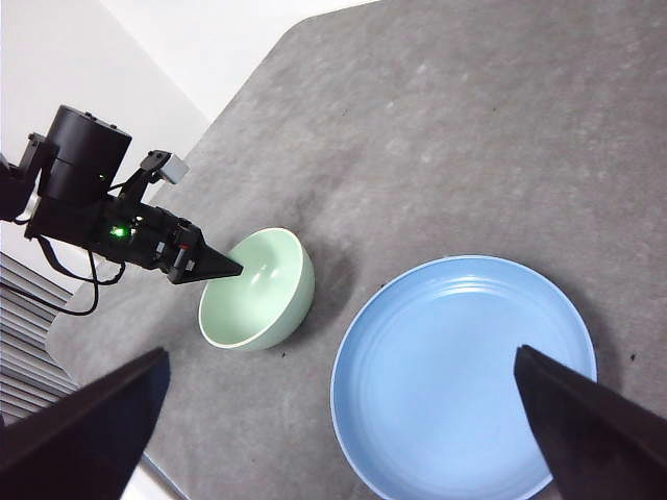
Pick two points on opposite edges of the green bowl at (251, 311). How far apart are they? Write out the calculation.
Real size ≈ 13.1 cm
Edges: (222, 347), (298, 240)
Size in pixels = √((298 - 222)² + (347 - 240)²) = 131 px
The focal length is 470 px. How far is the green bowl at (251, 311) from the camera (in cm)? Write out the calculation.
Distance = focal length × real size / size in pixels = 470 × 13.1 / 131 = 47.0 cm
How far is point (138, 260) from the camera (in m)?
0.460
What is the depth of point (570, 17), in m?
0.548
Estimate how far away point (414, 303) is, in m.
0.415
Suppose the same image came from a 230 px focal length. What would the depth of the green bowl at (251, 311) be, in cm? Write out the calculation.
Distance = focal length × real size / size in pixels = 230 × 13.1 / 131 = 23.0 cm
